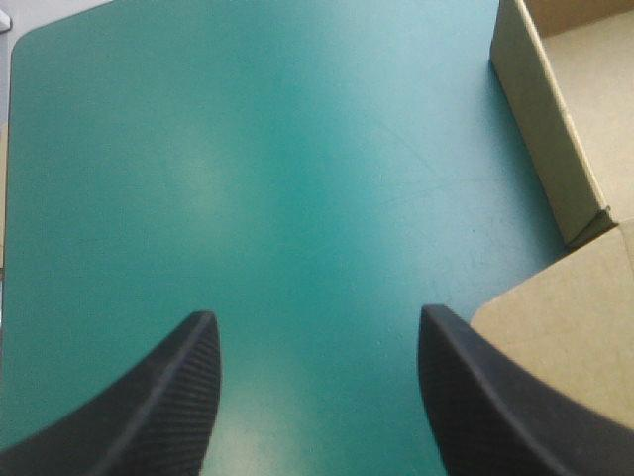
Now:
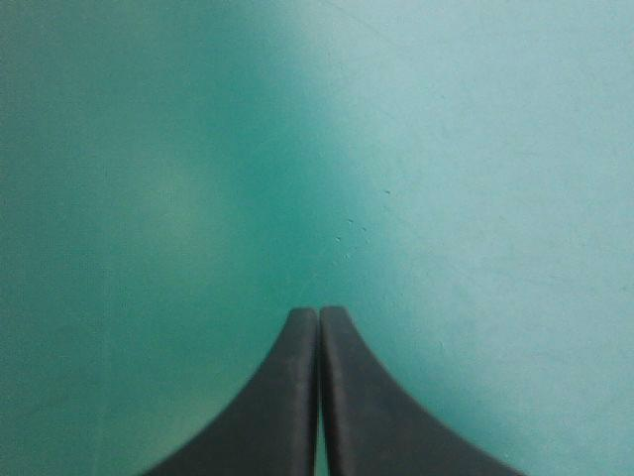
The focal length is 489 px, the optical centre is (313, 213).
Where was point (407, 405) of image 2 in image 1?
on the gripper
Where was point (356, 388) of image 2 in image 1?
on the gripper
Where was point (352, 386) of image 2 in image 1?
on the gripper
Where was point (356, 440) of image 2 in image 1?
on the gripper
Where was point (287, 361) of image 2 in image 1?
on the gripper
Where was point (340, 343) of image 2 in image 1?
on the gripper
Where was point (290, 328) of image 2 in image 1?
on the gripper
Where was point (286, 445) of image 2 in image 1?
on the gripper
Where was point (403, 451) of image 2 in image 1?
on the gripper
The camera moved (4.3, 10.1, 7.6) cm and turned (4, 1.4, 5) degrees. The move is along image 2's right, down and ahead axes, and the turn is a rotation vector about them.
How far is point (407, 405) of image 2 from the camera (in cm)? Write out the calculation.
Match in image 1: it moves with the camera, so can't triangulate
Depth: about 7.6 cm
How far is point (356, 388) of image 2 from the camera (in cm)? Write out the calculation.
Match in image 1: it moves with the camera, so can't triangulate
Depth: about 8.1 cm
